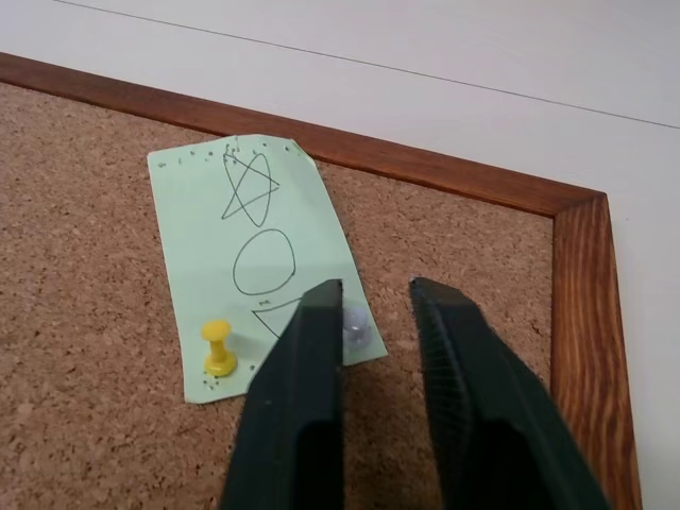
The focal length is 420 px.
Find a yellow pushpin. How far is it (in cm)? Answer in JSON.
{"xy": [220, 363], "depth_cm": 10.1}
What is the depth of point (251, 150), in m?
0.134
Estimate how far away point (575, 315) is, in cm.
11.5
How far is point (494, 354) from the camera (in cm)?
6.9
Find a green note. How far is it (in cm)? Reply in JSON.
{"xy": [251, 231], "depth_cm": 12.5}
